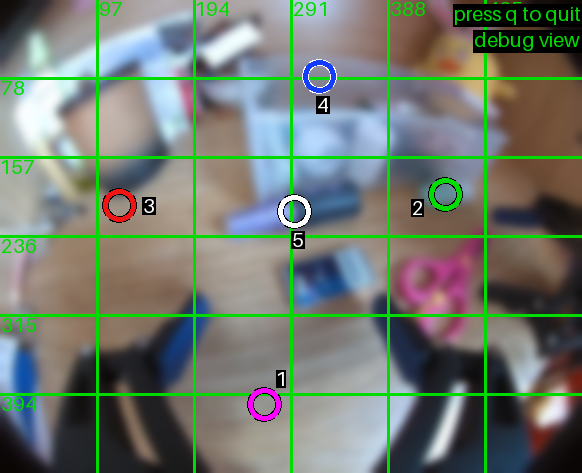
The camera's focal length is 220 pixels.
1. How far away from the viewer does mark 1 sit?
9 centimeters.
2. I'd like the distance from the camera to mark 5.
13 centimeters.
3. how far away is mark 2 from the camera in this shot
16 centimeters.
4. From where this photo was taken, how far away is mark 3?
17 centimeters.
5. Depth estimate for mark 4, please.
21 centimeters.
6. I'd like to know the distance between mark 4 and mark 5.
19 centimeters.
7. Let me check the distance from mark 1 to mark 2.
21 centimeters.
